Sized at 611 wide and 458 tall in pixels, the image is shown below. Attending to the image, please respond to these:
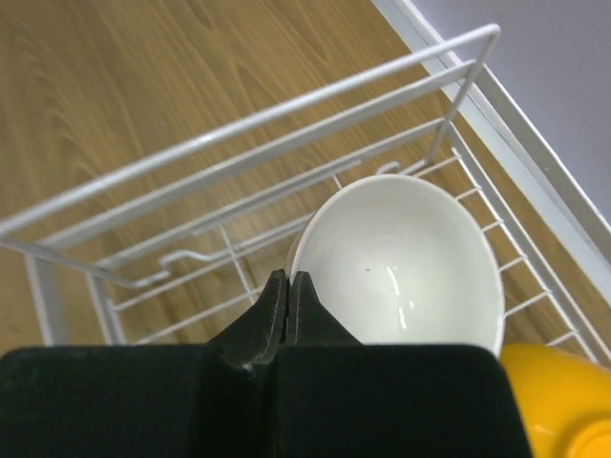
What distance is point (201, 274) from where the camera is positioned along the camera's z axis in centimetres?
29.1

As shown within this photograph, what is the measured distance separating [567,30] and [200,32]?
0.304 metres

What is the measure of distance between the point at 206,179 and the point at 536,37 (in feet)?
0.835

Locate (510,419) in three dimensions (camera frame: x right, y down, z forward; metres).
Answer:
(0.016, 0.015, 0.030)

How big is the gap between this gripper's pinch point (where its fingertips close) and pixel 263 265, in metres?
0.145

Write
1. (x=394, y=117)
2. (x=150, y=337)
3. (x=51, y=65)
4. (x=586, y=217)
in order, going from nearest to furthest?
1. (x=586, y=217)
2. (x=150, y=337)
3. (x=394, y=117)
4. (x=51, y=65)

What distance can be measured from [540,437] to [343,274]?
0.107m

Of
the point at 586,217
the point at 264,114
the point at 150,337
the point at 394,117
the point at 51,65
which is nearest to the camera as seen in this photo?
the point at 264,114

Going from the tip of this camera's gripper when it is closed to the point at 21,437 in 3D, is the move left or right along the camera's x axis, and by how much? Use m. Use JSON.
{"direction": "left", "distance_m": 0.017}

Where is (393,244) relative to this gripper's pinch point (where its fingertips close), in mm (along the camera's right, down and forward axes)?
(50, -13, 41)

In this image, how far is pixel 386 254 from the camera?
0.191 metres

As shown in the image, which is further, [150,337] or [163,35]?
[163,35]

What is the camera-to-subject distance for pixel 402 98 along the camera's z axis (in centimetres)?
20.8

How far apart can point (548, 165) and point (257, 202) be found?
0.170 meters

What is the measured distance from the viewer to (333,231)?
17.5cm

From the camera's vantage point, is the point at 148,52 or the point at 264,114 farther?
the point at 148,52

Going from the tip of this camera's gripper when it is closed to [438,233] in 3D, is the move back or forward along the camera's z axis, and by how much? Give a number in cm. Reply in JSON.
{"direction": "forward", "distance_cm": 3.5}

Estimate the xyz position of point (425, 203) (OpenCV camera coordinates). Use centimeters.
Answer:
(5.6, -1.3, 17.8)

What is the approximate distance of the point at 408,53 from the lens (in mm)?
345

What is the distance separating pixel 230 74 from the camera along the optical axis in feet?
1.128

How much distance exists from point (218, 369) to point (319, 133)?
17.9 cm

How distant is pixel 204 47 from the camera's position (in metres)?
0.354

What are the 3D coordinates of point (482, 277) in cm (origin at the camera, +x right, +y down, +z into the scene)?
(8.2, 2.2, 17.5)

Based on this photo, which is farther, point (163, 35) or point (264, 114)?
point (163, 35)

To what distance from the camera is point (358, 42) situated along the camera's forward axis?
0.350m

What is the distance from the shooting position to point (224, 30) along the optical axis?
35.9 centimetres

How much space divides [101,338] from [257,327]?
244 mm
